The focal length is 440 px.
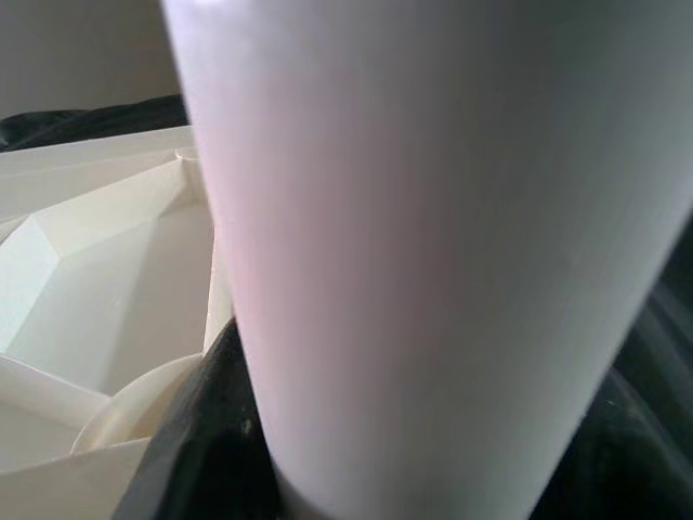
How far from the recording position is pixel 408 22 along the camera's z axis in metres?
0.040

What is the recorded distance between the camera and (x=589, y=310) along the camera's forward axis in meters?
0.055

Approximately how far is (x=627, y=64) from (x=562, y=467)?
2.08 inches

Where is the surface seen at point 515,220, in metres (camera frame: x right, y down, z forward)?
(0.018, -0.004, 0.047)

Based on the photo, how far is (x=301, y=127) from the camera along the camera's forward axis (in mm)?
46

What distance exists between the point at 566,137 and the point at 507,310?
2.1 centimetres

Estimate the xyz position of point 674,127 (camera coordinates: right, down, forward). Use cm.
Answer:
(3.4, -1.3, 4.5)

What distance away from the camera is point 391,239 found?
49 millimetres

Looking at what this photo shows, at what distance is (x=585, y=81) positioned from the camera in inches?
1.64

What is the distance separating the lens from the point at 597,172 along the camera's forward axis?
0.150ft

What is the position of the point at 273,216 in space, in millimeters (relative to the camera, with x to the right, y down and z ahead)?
(-9, -5, 53)

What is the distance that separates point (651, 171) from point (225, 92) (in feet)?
0.157

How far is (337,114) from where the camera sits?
4.5 cm

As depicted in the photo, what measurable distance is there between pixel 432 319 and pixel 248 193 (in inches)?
1.07

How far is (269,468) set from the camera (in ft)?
0.204

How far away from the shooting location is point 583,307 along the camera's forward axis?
0.177 ft
